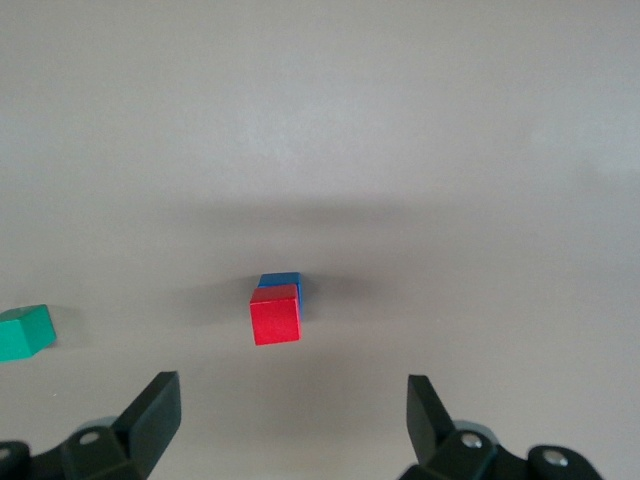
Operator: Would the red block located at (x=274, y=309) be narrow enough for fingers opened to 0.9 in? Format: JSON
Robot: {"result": false}
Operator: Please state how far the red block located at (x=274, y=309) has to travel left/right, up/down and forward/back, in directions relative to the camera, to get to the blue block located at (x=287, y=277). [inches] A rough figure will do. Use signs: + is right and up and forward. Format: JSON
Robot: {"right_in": 0, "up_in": 1, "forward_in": 3}
